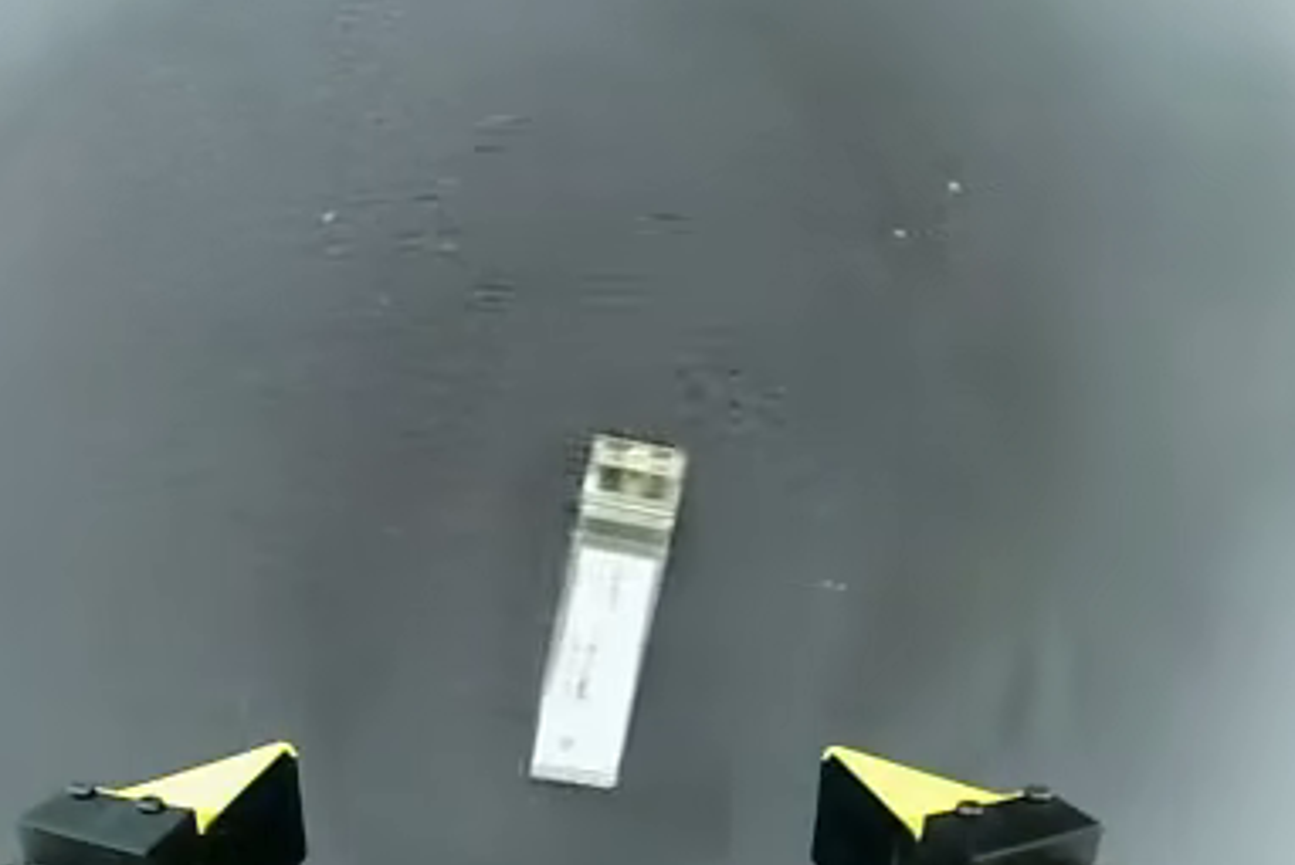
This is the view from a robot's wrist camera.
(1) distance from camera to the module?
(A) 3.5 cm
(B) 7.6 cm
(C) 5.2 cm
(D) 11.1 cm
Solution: D
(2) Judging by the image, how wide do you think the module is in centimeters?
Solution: 1.5 cm
